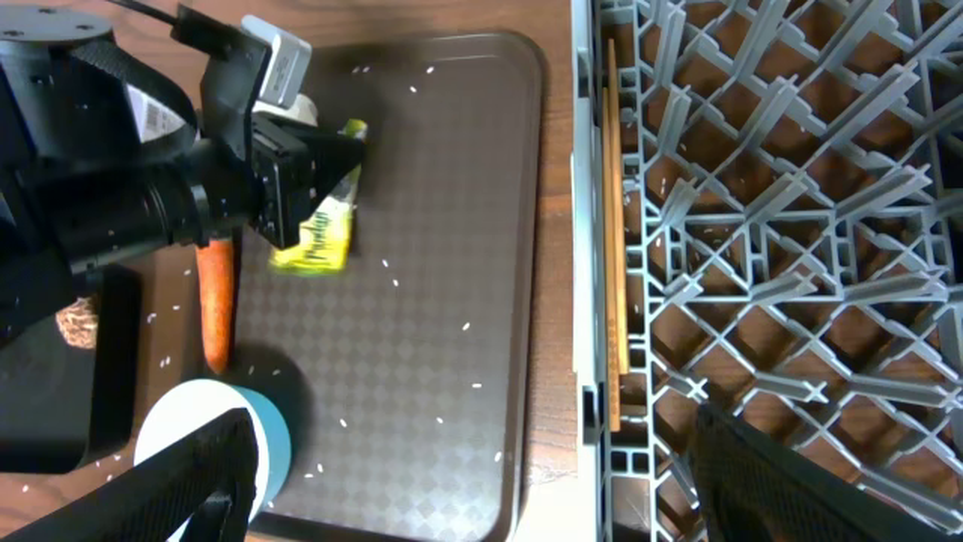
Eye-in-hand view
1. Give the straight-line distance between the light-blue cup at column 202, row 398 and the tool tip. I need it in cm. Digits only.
35.1
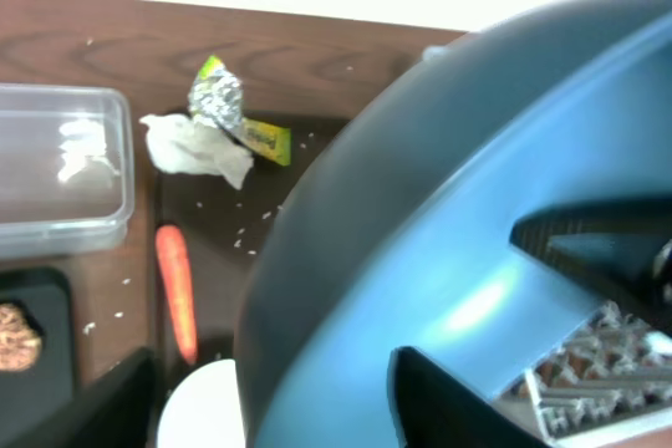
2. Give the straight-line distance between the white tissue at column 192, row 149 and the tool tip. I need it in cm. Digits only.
38.7
